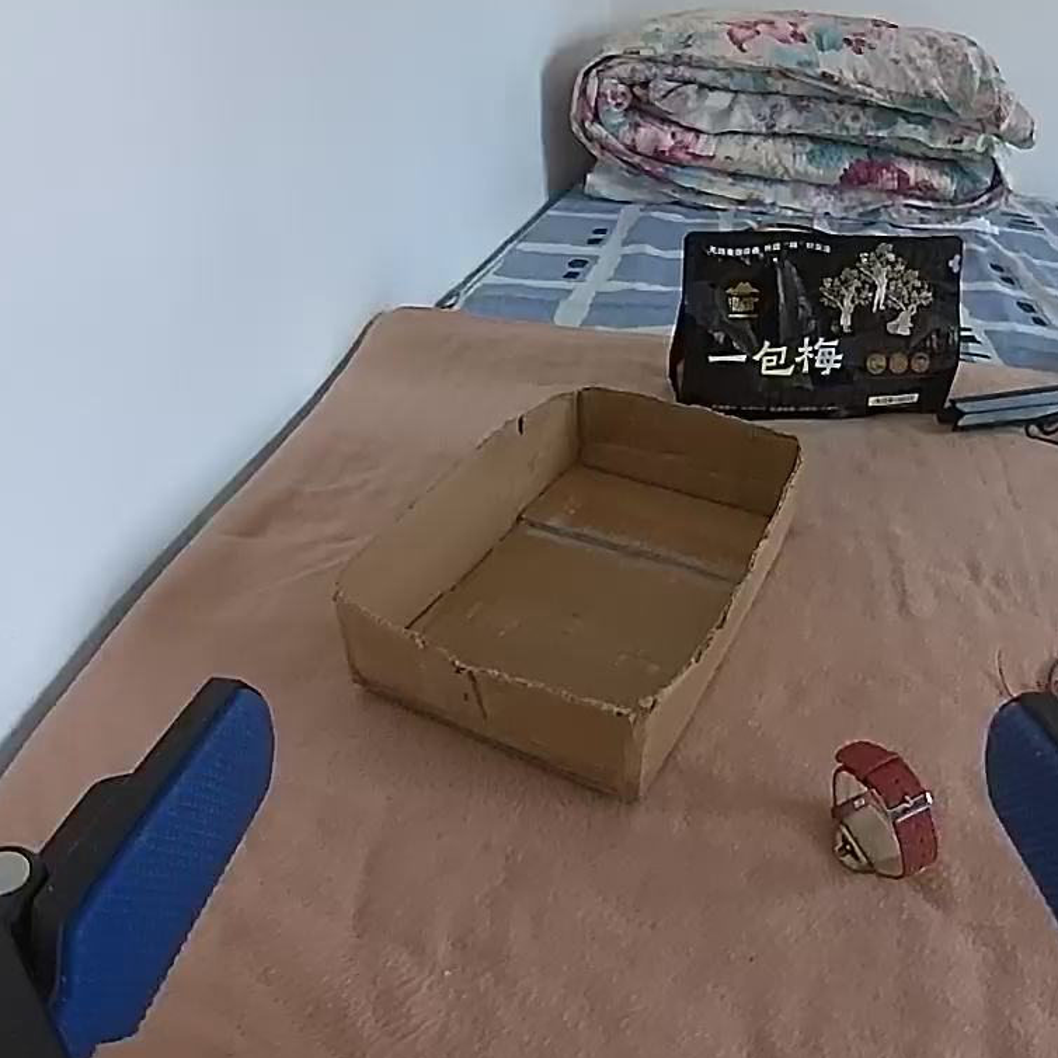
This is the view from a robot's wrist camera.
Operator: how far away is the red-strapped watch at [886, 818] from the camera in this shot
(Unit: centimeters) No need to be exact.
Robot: Somewhere near 31 centimeters.
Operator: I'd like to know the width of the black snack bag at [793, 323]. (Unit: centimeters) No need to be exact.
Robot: 15 centimeters wide.
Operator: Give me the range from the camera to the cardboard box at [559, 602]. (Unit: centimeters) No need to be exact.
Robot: About 48 centimeters from the camera.
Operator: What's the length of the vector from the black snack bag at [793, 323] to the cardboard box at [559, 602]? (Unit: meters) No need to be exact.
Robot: 0.32 meters or so.
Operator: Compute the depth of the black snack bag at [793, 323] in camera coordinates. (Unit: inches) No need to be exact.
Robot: It's roughly 26 inches from the lens.
